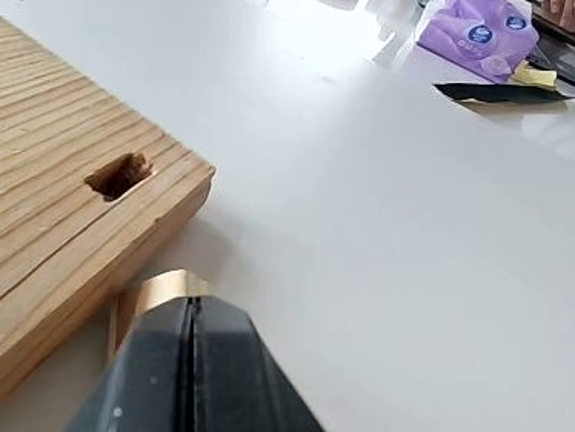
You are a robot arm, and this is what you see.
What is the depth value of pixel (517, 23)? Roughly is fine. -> 60 centimeters
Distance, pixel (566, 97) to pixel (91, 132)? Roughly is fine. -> 62 centimeters
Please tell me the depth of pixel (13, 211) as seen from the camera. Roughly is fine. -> 13 centimeters
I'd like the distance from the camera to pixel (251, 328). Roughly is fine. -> 8 centimeters
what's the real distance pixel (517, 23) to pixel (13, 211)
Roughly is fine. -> 61 centimeters
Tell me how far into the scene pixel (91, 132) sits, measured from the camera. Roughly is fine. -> 18 centimeters
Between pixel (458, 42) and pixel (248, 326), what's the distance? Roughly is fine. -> 62 centimeters
